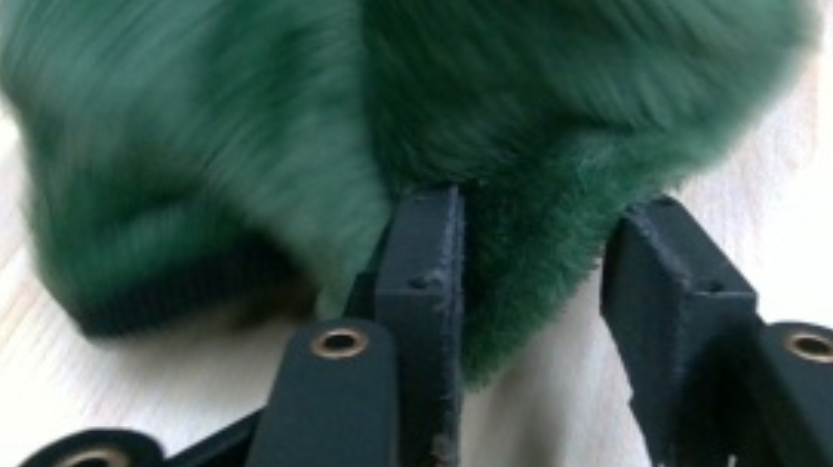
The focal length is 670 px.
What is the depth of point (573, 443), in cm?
12.2
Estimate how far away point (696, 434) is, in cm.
7.7
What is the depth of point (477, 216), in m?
0.099
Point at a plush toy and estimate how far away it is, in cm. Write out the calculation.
Location: (330, 19)
Edge pixels: (10, 105), (763, 105)
Size in the image = 763 − 10 = 753 px
True size ≈ 10.9 cm
Distance from the camera = focal length × true size / size in the image = 670 × 10.9 / 753 = 9.7 cm
